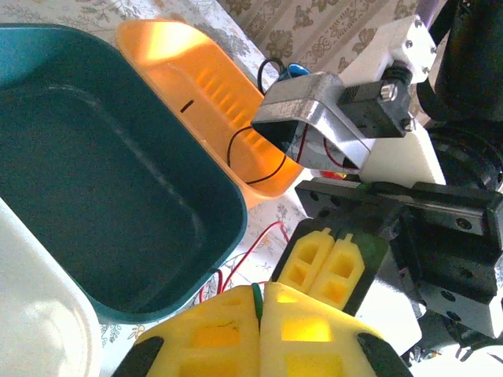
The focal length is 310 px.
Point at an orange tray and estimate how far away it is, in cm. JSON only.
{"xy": [182, 64], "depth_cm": 42.7}
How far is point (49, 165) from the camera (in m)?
0.256
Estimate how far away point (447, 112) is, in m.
0.165
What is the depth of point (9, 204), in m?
0.224
